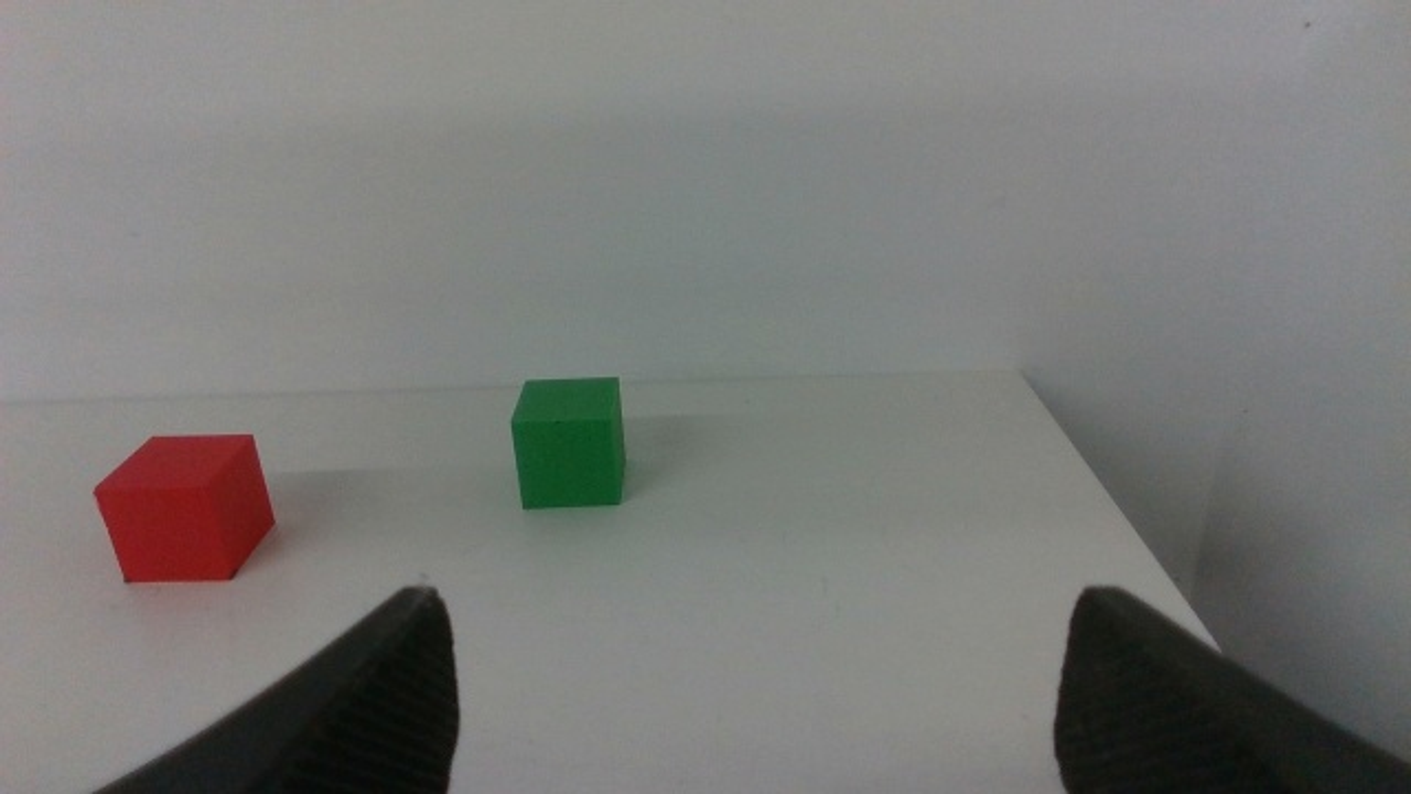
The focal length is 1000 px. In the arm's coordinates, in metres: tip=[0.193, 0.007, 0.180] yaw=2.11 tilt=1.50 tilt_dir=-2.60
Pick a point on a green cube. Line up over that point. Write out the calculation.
Green cube: pixel (569, 444)
Where the gripper would land: below the image
Gap right in the image ≈ -0.077 m
Gap up in the image ≈ 0.347 m
Image right, in the arm's axes = (cos(yaw), sin(yaw)) = (cos(2.11), sin(2.11)) = (-0.513, 0.858)
Image up, in the arm's axes = (-sin(yaw), cos(yaw)) = (-0.858, -0.513)
Move = gap right × image right + gap up × image up = -0.077 × (-0.513, 0.858) + 0.347 × (-0.858, -0.513) = (-0.258, -0.244) m
Target = tip + move = (0.193, 0.007) + (-0.258, -0.244) = (-0.065, -0.237) m
Distance to move = √((-0.258)² + (-0.244)²) = 0.355 m
Lined up before the move (within 0.02 m)? 0.355 ≥ 0.02, so no
